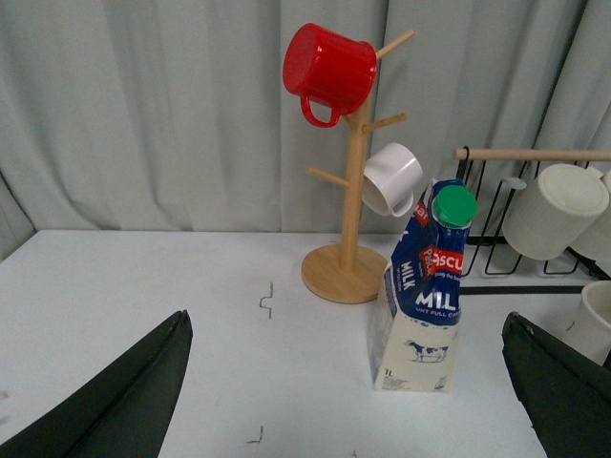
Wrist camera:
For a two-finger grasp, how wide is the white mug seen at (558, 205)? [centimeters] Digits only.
7.6

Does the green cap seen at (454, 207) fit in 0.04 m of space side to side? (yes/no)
yes

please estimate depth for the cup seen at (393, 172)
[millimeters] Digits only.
453

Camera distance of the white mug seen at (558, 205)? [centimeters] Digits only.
40.4

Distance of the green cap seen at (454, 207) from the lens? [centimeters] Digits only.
27.1

